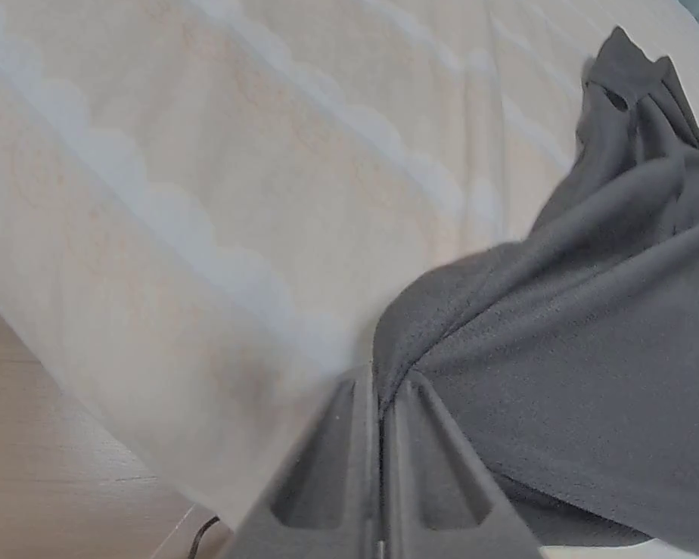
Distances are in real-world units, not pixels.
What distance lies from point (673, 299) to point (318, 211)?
0.181m

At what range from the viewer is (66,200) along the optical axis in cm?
10.0

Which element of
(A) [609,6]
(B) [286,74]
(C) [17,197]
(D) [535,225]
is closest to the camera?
(C) [17,197]

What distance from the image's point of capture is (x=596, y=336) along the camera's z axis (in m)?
0.139

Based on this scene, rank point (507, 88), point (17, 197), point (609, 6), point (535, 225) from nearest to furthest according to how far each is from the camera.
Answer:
point (17, 197), point (535, 225), point (507, 88), point (609, 6)

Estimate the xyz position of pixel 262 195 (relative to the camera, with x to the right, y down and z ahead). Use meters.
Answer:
(-0.027, -0.025, 0.119)

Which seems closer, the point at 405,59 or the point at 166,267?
the point at 166,267

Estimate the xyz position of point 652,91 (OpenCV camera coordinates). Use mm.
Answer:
(228, -128, 218)

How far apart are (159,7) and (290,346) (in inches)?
5.23

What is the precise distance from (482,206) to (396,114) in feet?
0.168

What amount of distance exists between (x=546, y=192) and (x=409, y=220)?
0.079 meters

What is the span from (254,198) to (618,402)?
0.500 ft

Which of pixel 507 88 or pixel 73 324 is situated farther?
pixel 507 88

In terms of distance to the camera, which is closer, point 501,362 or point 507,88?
point 501,362

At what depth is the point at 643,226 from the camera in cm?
17.0

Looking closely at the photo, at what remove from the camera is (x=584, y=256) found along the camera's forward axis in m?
0.146

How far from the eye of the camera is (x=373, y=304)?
0.406ft

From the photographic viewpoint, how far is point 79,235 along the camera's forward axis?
0.101 metres

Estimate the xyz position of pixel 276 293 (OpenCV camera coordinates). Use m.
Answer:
(-0.021, 0.004, 0.114)

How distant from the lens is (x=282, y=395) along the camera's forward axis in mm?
111

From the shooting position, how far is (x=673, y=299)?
6.47 inches

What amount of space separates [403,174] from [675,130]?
268mm

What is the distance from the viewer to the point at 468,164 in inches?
6.01
